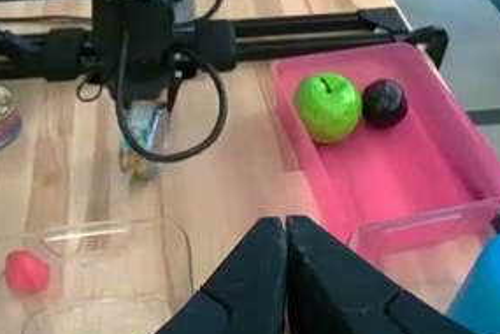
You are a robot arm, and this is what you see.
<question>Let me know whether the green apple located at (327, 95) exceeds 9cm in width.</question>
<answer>Nope</answer>
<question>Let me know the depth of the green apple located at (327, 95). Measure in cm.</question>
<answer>64.3</answer>
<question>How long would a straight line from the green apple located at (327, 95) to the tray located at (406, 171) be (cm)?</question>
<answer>12.9</answer>
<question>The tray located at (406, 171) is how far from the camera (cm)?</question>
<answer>66.3</answer>
